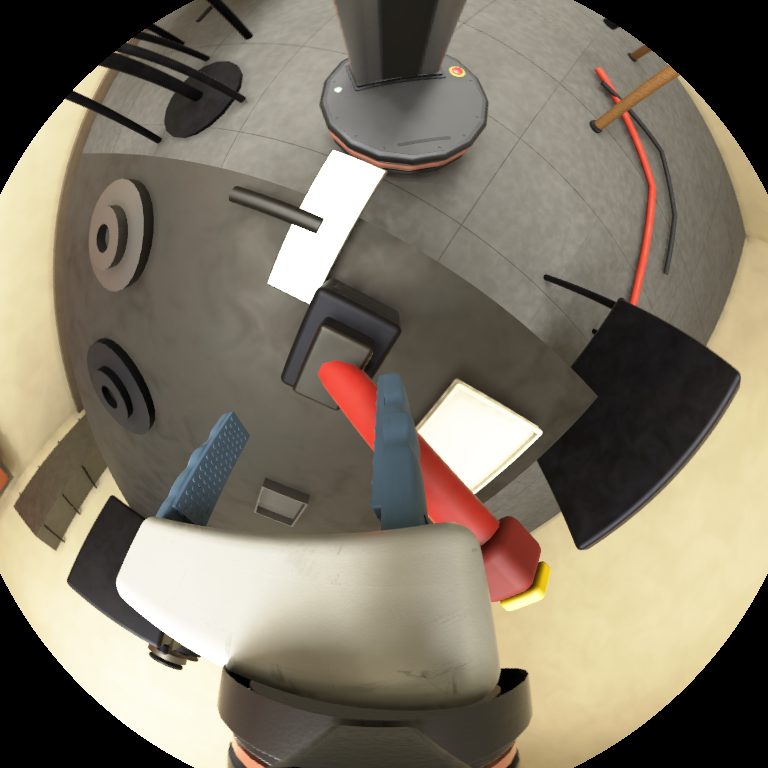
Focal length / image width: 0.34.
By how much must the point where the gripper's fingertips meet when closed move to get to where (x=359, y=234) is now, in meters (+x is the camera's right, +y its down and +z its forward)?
(-0.019, -0.127, 0.050)

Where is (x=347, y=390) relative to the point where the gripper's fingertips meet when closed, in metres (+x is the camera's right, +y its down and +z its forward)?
(-0.022, -0.001, 0.021)

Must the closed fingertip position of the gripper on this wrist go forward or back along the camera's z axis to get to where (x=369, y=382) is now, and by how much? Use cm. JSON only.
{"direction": "forward", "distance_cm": 2.6}

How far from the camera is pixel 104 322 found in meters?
0.210

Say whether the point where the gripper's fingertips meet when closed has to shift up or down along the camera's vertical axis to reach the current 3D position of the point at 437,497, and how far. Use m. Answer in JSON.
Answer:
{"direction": "down", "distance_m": 0.054}

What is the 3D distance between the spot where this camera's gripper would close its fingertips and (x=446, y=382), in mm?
140

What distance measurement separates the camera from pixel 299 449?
316 mm

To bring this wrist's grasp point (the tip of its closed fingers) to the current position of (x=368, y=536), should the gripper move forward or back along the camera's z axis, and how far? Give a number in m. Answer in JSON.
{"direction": "back", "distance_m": 0.086}

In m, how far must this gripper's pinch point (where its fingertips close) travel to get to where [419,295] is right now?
0.117

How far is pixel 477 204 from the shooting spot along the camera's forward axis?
2.494 feet

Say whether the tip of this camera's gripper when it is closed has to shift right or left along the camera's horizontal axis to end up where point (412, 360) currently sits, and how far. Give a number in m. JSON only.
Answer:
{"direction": "right", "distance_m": 0.028}

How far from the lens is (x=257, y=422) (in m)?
0.293

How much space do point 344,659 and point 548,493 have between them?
238.3 cm

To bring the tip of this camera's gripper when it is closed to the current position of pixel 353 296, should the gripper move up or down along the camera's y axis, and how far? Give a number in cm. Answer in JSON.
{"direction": "up", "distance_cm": 7.0}

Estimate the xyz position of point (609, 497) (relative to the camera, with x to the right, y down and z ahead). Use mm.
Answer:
(454, 228, 342)

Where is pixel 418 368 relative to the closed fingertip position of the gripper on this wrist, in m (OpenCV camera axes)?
(0.035, -0.020, 0.116)

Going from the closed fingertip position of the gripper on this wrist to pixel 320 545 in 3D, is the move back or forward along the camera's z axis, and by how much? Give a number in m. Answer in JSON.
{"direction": "back", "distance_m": 0.087}

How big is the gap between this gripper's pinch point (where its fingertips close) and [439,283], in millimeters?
126

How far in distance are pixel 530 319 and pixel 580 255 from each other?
1.339 feet

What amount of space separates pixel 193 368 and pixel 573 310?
1368 millimetres
